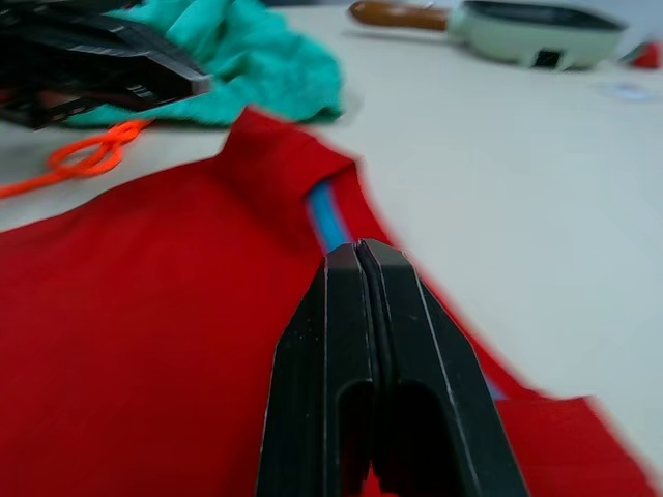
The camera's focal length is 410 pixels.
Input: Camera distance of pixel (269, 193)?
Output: Roughly 7.3 inches.
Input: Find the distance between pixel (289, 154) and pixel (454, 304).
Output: Roughly 3.8 inches.
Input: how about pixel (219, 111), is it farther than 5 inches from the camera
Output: Yes.
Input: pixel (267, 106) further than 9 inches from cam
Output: Yes.
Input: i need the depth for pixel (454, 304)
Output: Roughly 6.5 inches.
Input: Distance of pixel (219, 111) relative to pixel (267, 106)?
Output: Roughly 1.5 inches.
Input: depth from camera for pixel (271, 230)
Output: Roughly 7.3 inches.
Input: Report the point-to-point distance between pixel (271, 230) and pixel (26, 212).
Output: Roughly 4.7 inches.
